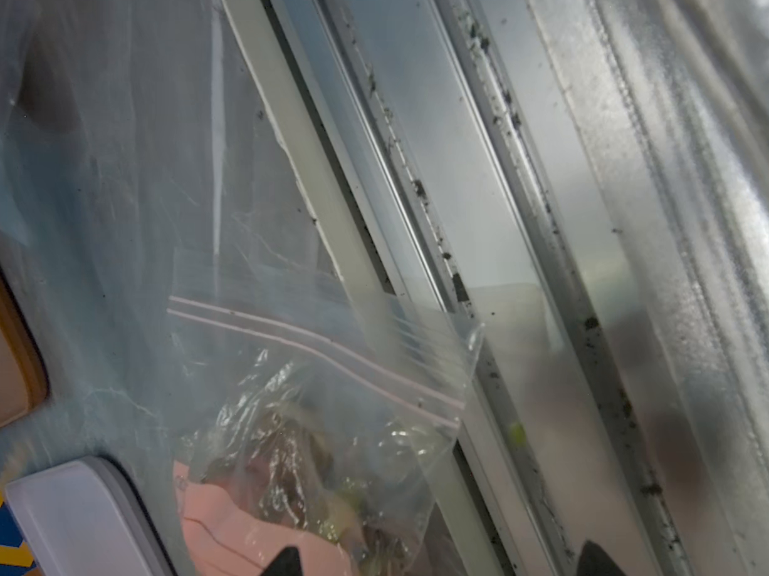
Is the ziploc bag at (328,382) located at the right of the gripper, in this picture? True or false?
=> False
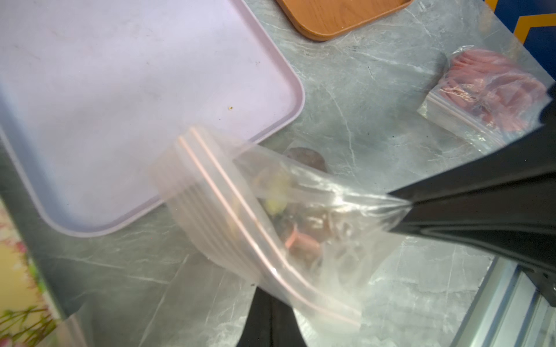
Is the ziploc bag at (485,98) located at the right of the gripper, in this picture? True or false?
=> True
